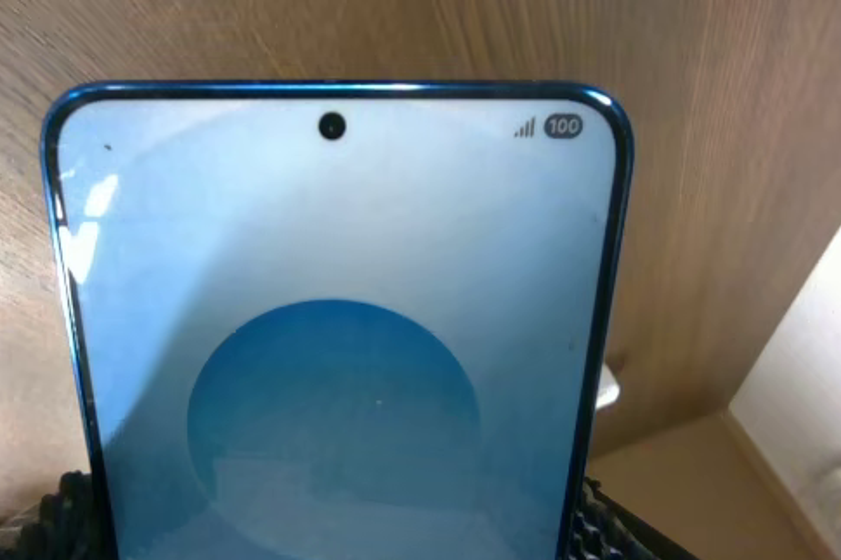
Distance between end-effector fingertips and the phone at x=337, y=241, in meters? Format: JSON
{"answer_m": 0.048}
